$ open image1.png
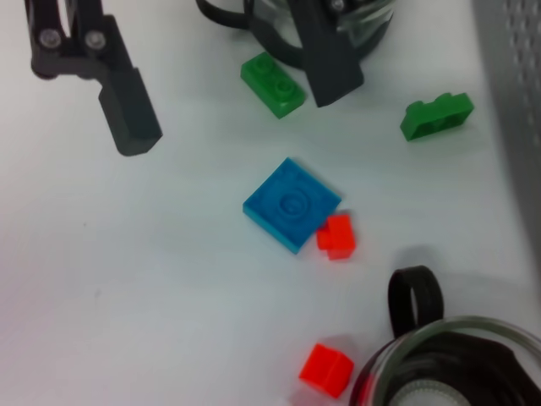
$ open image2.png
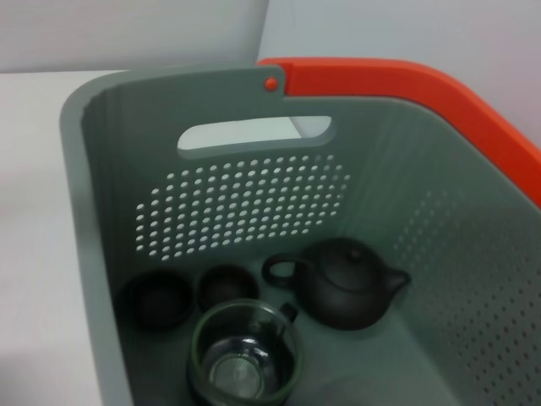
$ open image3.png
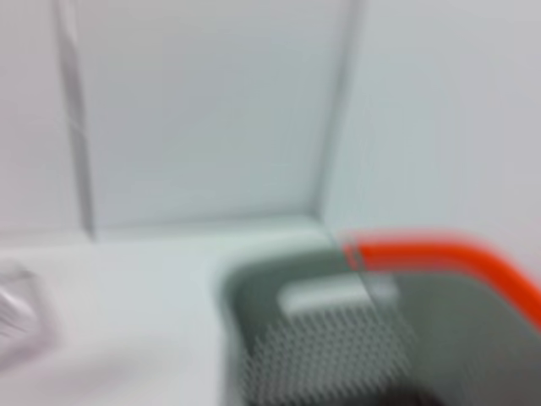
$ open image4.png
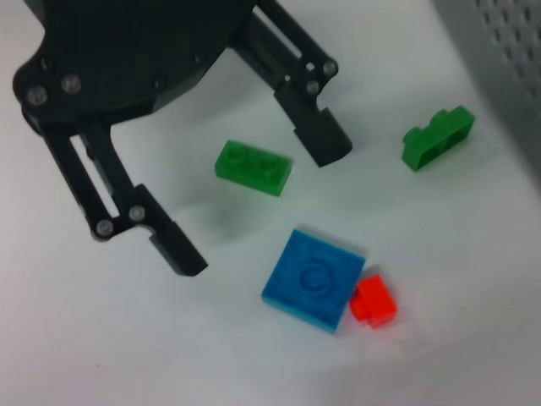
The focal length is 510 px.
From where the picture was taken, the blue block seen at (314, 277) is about 200 millimeters away.
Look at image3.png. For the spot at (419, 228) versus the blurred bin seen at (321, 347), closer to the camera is the blurred bin seen at (321, 347).
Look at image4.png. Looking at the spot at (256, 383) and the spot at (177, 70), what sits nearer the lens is the spot at (177, 70).
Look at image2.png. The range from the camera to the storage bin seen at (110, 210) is 312 millimeters.
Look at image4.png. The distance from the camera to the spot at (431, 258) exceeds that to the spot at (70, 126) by 64 millimeters.
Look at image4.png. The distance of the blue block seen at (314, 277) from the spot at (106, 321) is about 86 millimeters.
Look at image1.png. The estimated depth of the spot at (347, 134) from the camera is 253 millimeters.
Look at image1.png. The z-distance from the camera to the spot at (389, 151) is 251 millimeters.
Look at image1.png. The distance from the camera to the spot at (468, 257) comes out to 232 millimeters.
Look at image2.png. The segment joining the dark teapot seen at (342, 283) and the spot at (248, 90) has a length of 165 millimeters.
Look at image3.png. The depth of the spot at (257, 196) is 719 millimeters.
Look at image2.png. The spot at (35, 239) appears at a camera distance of 416 millimeters.
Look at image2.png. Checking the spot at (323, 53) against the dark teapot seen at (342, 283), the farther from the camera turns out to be the spot at (323, 53).
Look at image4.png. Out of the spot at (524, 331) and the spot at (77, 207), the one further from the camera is the spot at (77, 207).
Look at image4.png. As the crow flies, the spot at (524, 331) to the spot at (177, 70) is 159 millimeters.
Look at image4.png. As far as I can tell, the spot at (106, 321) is 208 millimeters from the camera.
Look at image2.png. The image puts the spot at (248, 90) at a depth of 309 millimeters.
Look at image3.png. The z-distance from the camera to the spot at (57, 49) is 528 millimeters.
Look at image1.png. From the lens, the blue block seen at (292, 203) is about 224 millimeters away.
